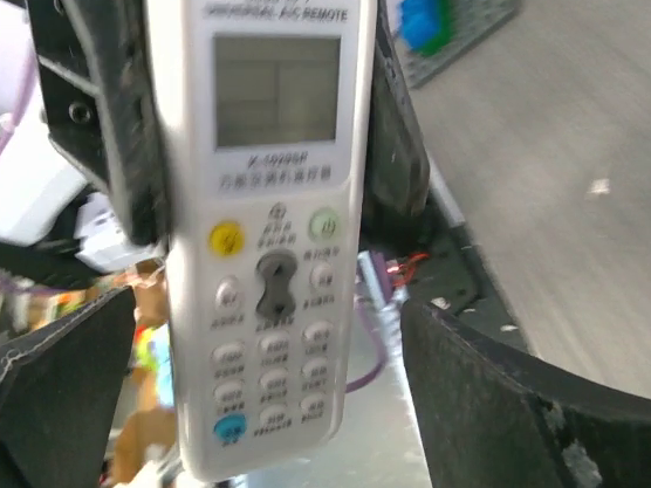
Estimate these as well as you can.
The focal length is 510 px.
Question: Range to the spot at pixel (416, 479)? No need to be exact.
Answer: Maybe 43 cm.

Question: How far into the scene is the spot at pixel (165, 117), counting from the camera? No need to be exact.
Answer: Approximately 9 cm.

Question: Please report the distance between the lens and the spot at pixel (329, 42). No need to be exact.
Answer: I'd say 10 cm.

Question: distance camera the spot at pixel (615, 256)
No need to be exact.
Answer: The camera is 34 cm from the spot at pixel (615, 256).

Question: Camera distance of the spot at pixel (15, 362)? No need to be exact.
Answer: It's about 8 cm away.

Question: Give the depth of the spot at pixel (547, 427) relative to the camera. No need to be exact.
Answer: 7 cm from the camera.

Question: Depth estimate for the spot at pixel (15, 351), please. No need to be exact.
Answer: 9 cm.

